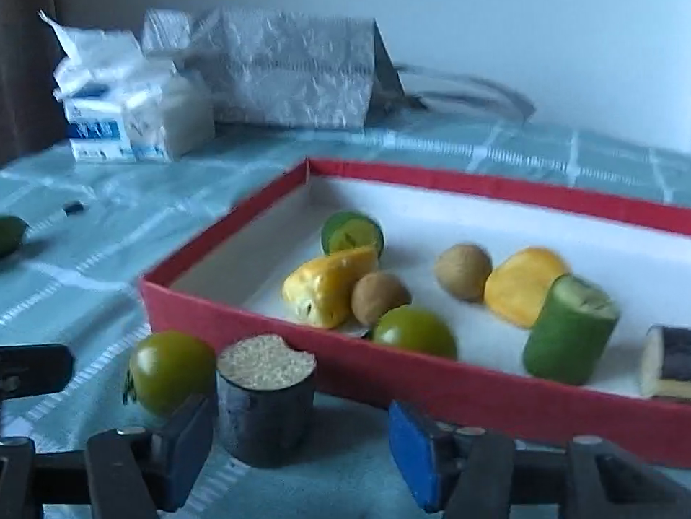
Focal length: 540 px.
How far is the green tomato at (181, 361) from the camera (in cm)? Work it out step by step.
Real size: about 3.5 cm
Edge pixels: (132, 391), (208, 345)
Apparent size = sqrt((208 - 132)^2 + (391 - 345)^2) = 89 px
Depth = focal length * real size / apparent size = 540 * 3.5 / 89 = 21.2 cm
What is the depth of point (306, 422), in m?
0.189
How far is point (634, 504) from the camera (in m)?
0.060
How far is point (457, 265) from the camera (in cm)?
25.7
